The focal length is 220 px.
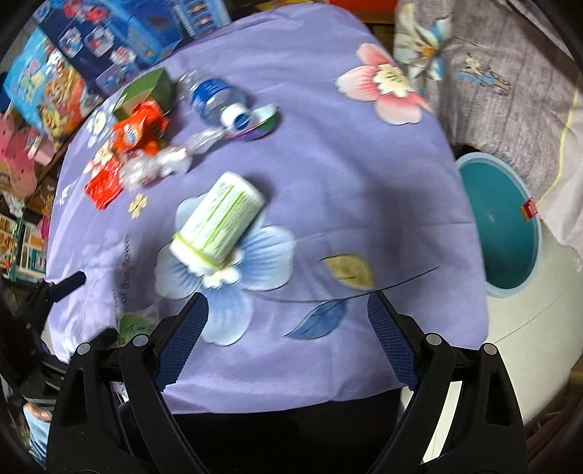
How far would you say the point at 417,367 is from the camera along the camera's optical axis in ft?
0.20

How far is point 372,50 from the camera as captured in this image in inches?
9.08

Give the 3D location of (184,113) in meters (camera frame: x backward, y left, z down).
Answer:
(-0.308, 0.175, -0.203)

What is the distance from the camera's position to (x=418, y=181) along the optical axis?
0.650ft

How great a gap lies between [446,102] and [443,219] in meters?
0.37

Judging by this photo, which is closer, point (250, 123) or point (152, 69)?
point (250, 123)

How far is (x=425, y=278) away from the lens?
6.87 inches

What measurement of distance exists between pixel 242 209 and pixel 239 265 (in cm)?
5.8

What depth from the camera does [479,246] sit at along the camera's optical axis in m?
0.17

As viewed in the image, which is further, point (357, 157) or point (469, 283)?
point (357, 157)

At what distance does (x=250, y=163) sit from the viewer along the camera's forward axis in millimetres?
249

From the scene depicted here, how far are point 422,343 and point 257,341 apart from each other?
0.16 m

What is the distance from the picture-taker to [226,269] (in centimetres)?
21.9

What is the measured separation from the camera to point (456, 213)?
182 mm

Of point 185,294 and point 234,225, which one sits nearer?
point 234,225

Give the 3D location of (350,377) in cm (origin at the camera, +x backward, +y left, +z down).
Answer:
(-16.5, -5.5, 12.8)

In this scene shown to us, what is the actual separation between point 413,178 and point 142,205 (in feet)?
1.12

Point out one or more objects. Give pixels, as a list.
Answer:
- teal bin [507, 222]
